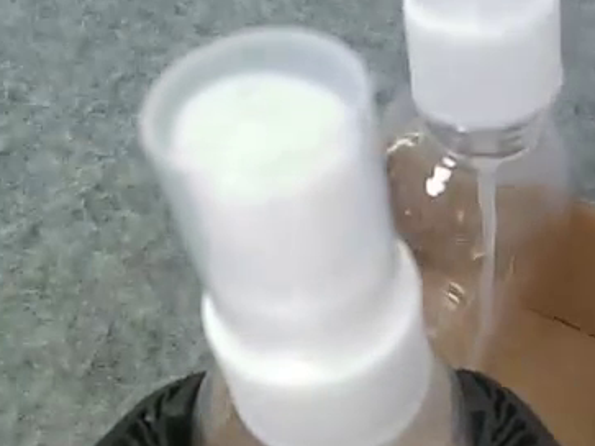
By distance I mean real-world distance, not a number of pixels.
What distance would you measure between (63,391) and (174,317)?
48mm

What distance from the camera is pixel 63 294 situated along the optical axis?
0.30 meters

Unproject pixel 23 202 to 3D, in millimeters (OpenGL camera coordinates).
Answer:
(-116, 8, -326)

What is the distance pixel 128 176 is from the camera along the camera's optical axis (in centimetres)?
33.2

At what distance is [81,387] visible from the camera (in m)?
0.28

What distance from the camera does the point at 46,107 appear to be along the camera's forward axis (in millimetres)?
356

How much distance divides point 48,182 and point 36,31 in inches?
3.77

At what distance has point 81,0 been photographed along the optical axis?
39.6 cm

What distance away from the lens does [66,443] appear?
265 millimetres

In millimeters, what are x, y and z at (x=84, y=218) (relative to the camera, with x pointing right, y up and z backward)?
(-89, 1, -320)

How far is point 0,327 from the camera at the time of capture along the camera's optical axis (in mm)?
292

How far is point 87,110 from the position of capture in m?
0.35

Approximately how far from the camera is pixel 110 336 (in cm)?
28.9

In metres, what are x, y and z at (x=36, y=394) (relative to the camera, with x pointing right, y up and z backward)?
(-0.094, -0.062, -0.276)
